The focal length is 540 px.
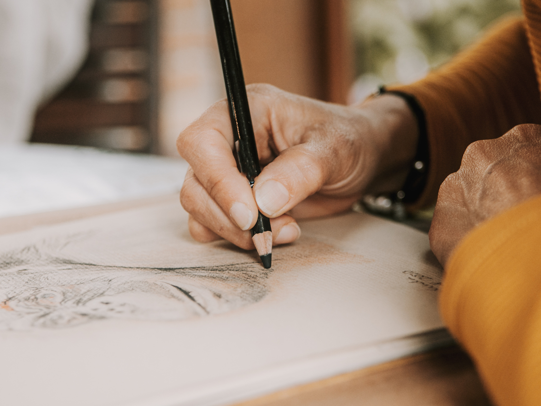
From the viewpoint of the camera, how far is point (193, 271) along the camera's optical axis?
0.36 m

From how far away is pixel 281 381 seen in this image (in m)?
0.23

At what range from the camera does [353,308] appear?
0.28 metres

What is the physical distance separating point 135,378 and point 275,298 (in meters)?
0.10

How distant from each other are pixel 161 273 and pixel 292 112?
20 cm

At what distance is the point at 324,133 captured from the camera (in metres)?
0.47

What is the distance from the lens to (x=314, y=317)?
275mm

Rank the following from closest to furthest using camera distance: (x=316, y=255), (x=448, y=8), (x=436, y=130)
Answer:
1. (x=316, y=255)
2. (x=436, y=130)
3. (x=448, y=8)

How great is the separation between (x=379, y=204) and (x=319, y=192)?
5.2 inches

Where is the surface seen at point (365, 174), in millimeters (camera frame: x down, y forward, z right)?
(-27, 511, 87)

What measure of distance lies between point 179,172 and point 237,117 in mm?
370

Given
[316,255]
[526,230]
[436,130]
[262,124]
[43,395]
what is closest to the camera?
[43,395]

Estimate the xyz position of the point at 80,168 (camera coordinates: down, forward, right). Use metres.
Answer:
(-0.05, 0.75, -0.27)

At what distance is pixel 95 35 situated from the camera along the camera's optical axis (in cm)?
136

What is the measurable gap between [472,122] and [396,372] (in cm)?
44

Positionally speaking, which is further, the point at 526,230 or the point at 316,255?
the point at 316,255

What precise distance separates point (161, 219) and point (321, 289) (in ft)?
0.73

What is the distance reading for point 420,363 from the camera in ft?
0.83

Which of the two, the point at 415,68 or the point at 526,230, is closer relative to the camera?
the point at 526,230

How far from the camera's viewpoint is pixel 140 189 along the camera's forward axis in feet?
2.22

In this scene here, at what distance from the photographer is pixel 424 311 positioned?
286 mm

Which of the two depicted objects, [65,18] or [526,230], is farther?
[65,18]

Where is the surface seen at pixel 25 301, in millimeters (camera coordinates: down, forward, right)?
(57, 308, -142)
